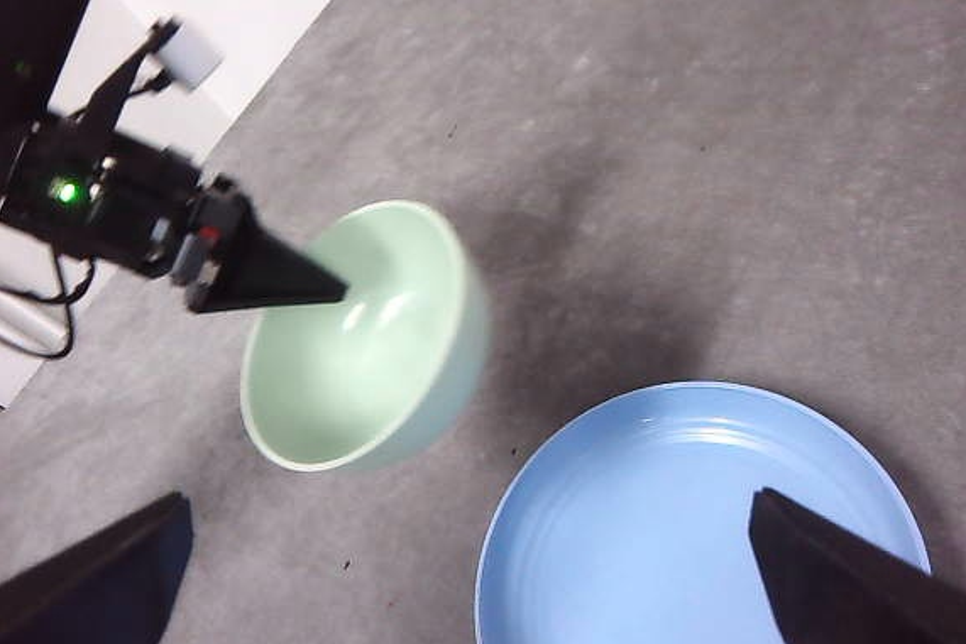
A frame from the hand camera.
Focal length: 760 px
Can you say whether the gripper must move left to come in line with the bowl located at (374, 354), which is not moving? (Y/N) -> Y
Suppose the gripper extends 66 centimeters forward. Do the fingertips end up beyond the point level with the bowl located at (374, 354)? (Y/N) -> Y
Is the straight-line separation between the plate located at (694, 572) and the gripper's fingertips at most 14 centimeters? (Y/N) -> N
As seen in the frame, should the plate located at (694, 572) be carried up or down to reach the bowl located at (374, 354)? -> up
